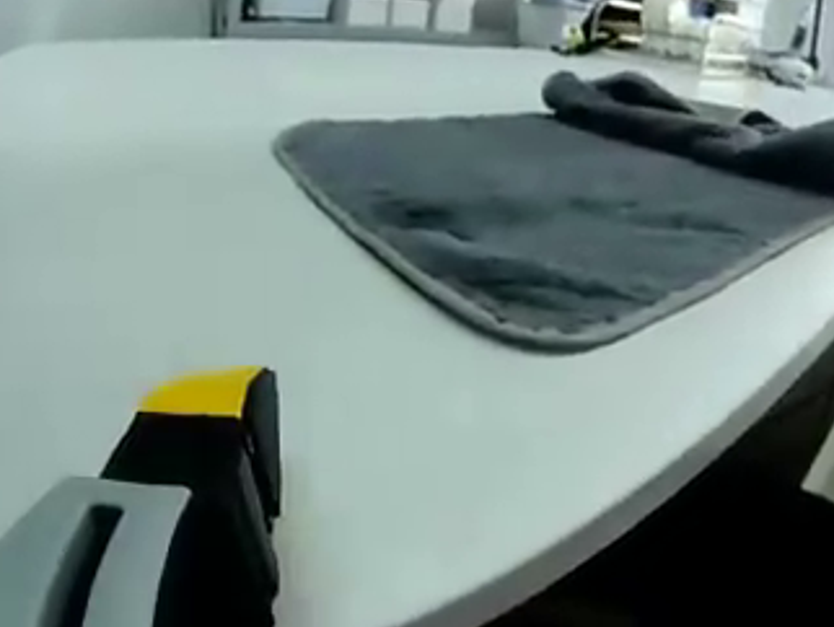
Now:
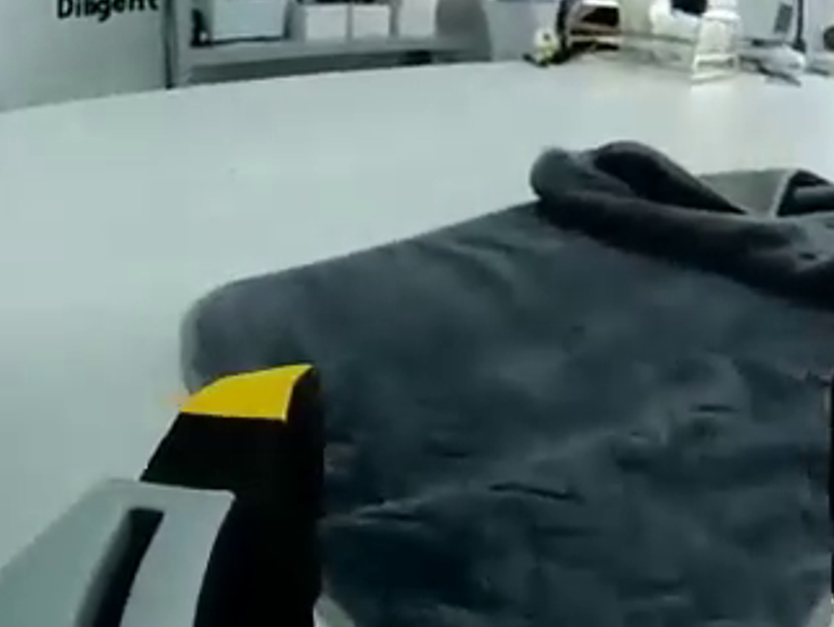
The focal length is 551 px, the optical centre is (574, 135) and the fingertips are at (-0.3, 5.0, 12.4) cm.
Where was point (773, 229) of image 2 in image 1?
[718, 127]
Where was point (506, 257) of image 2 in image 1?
[516, 131]
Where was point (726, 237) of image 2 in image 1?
[680, 129]
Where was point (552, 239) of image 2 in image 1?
[554, 127]
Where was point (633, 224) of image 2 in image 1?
[614, 118]
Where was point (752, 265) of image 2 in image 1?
[700, 149]
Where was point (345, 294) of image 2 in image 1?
[398, 132]
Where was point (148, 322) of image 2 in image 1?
[245, 137]
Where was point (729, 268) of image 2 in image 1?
[685, 151]
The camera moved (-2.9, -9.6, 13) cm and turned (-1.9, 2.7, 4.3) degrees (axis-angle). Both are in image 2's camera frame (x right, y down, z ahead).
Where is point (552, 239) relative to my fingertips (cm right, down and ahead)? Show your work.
Match in image 1: (554, 127)
Lens distortion: small
Without the rotation = (554, 127) rotated by (1.9, -2.7, -4.3) degrees = (527, 111)
Shift in y = 111 - 239 = -128 px
Pixels from centre = 111 - 135 = -24 px
Depth = (focal length · move down - pixels from centre · move ahead) / shift = (551 · (-9.6) - (-24) · 13) / (-128) = (-5289.6 - (-312)) / (-128) = -4977.6 / (-128) = 38.9 cm
Right of the camera = (x - centre x) · depth / focal length = (552 - 574) · 38.9 / 551 = -1.6 cm
Down from the camera = (y - centre y) · depth / focal length = (239 - 135) · 38.9 / 551 = 7.3 cm
From the fingertips = (right, down, depth) - fingertips = (-1.6, 7.3, 38.9) - (-0.3, 5.0, 12.4) = (-1.3, 2.3, 26.5) cm
Would closing now pinch that exact spot? no
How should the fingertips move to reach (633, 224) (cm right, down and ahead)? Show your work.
Match in image 1: (614, 118)
Lens distortion: small
Without the rotation = (614, 118) rotated by (1.9, -2.7, -4.3) degrees = (586, 98)
Shift in y = 98 - 224 = -126 px
Pixels from centre = 98 - 135 = -37 px
Depth = (focal length · move down - pixels from centre · move ahead) / shift = (551 · (-9.6) - (-37) · 13) / (-126) = (-5289.6 - (-481)) / (-126) = -4808.6 / (-126) = 38.2 cm
Right of the camera = (x - centre x) · depth / focal length = (633 - 574) · 38.2 / 551 = 4.1 cm
Down from the camera = (y - centre y) · depth / focal length = (224 - 135) · 38.2 / 551 = 6.2 cm
From the fingertips = (right, down, depth) - fingertips = (4.1, 6.2, 38.2) - (-0.3, 5.0, 12.4) = (4.4, 1.2, 25.8) cm
Would closing now pinch that exact spot? no
